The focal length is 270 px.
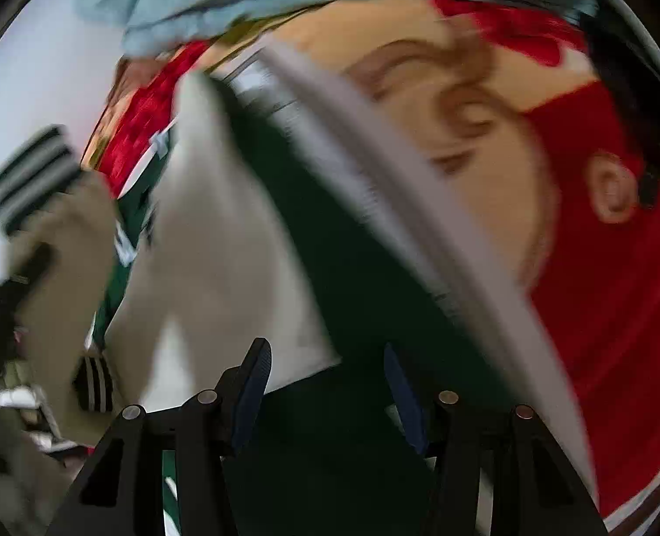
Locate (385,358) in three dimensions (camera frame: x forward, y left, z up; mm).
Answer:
(108, -24, -38)

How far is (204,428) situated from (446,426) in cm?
6.4

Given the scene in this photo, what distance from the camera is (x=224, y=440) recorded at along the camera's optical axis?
55 millimetres

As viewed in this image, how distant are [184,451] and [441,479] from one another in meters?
0.06

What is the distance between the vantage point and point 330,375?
116 millimetres

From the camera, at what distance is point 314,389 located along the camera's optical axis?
0.12 meters

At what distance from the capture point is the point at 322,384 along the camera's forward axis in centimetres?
11.6

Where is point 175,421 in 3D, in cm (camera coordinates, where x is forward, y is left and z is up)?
(5.8, 4.5, -4.4)

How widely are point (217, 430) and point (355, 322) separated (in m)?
0.07

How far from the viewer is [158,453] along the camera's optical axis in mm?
52

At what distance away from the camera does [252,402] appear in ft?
0.27

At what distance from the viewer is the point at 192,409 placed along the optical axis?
0.06 m

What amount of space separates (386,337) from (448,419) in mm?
54

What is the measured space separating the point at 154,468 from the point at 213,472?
24mm

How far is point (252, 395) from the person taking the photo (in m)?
0.08

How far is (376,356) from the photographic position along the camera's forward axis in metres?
0.11

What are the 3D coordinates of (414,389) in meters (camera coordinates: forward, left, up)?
(0.075, -0.027, -0.038)
